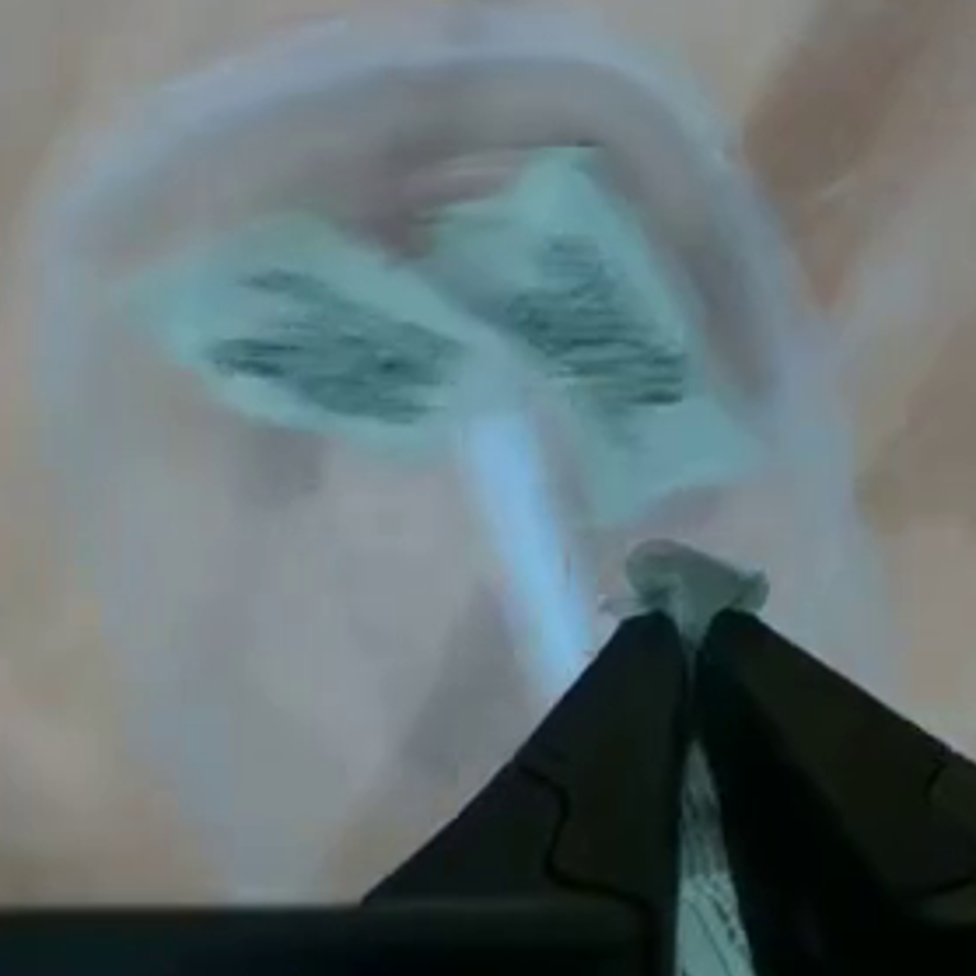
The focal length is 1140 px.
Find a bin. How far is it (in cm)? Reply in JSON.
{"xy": [120, 337], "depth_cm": 19.1}
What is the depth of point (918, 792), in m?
0.070
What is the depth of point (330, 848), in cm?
22.5
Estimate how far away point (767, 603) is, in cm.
20.3
